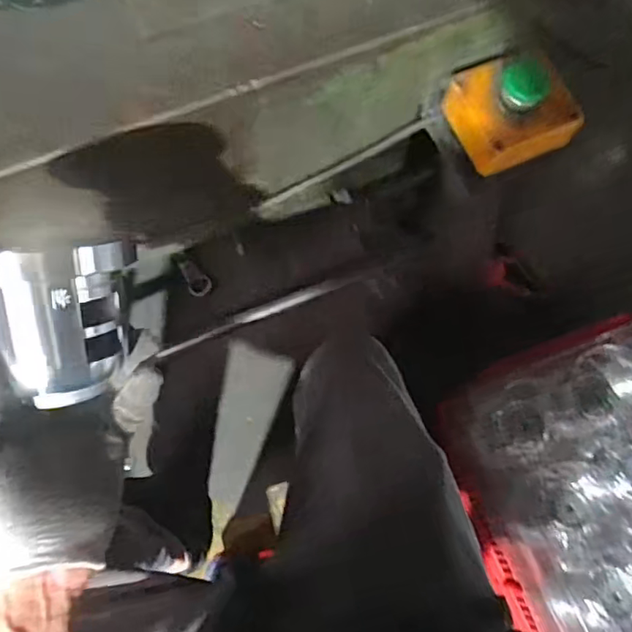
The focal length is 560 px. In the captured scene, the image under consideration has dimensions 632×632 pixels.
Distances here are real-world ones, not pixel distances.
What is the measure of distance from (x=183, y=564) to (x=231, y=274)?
53.8 centimetres

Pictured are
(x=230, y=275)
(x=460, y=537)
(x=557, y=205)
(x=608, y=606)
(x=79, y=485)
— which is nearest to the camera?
(x=79, y=485)

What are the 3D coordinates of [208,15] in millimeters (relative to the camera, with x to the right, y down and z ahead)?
(-71, -198, 373)

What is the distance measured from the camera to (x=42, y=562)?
0.889ft

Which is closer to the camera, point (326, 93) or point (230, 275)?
point (326, 93)

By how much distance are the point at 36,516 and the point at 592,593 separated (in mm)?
628

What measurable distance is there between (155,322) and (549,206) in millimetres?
978

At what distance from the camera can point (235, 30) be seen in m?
0.378

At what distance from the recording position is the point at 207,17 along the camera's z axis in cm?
37.3

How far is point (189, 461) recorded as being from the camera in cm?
104.9

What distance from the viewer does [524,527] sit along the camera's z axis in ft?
2.264

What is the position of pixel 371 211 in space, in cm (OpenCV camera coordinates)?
(7.6, -14.4, 77.9)

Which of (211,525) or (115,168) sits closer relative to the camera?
(115,168)

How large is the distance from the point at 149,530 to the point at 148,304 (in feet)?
1.425

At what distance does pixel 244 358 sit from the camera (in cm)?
108.8

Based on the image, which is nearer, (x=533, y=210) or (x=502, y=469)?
(x=502, y=469)

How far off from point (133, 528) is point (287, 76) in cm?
69.2

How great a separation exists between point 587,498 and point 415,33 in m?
0.569

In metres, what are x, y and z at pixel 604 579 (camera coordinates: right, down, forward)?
(0.333, 0.305, 0.652)

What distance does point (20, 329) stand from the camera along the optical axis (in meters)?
0.279

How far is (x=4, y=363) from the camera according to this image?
27.5 cm

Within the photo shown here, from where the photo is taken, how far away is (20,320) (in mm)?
278

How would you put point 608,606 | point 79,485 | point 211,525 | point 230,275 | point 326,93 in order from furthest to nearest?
point 230,275 → point 211,525 → point 608,606 → point 326,93 → point 79,485
